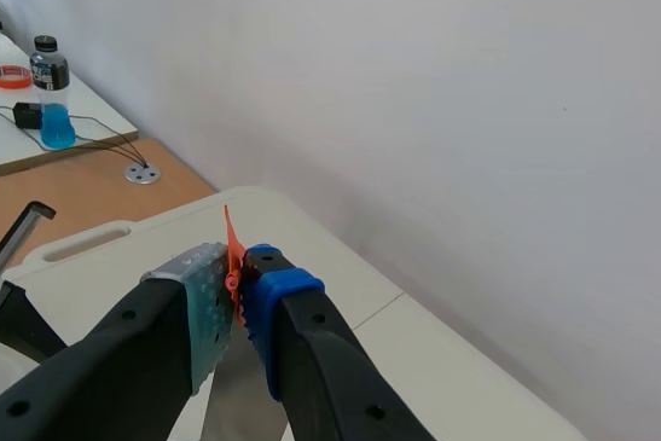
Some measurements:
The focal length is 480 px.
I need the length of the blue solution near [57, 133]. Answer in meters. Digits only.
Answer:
0.089
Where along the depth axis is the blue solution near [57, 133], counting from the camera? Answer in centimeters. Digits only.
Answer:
98.4
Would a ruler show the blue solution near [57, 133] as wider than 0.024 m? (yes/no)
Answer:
Yes
